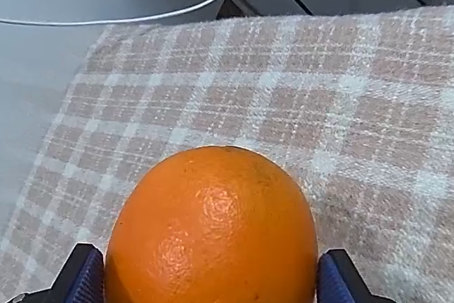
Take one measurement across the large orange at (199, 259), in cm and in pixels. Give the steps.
Real size ≈ 5.9 cm
Opposite edges: (105, 291), (313, 222)
Size in the image = √((313 − 105)² + (291 − 222)²) = 219 px
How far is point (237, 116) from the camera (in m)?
0.229
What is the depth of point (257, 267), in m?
0.101
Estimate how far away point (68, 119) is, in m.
0.344
